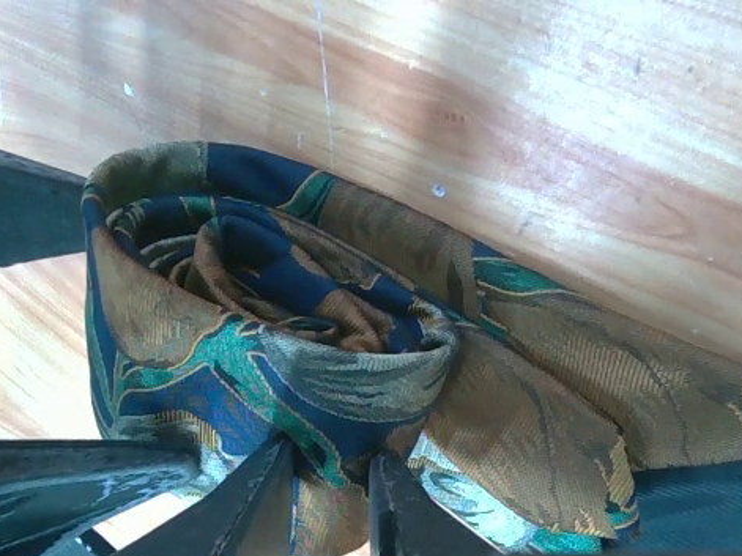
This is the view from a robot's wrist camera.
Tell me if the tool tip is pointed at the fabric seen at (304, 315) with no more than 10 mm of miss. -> no
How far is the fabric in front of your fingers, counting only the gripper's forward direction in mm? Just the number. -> 17
